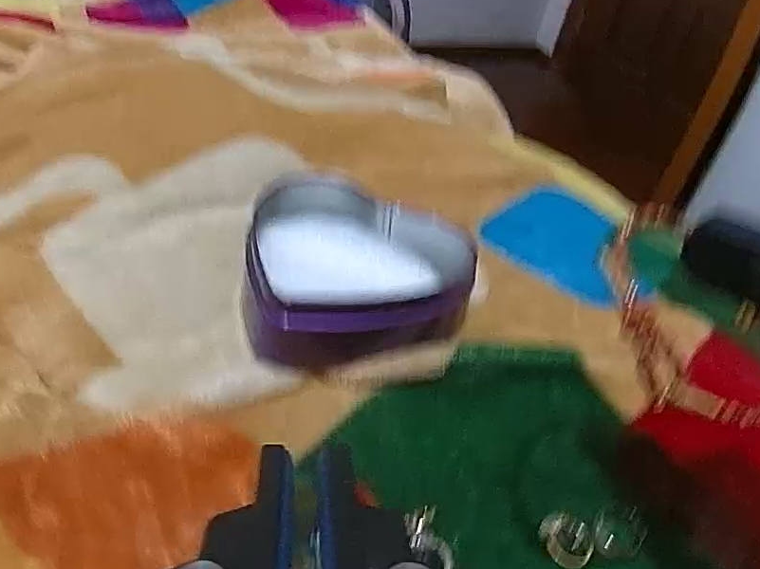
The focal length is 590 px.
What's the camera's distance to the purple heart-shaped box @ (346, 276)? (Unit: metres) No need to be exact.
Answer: 0.25 m from the camera.
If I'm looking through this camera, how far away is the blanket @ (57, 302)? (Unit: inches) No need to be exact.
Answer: Approximately 9 in.
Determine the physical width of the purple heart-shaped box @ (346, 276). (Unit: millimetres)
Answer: Close to 93 mm.
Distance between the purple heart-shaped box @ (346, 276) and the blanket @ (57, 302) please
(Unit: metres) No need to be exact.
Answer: Just about 0.12 m.
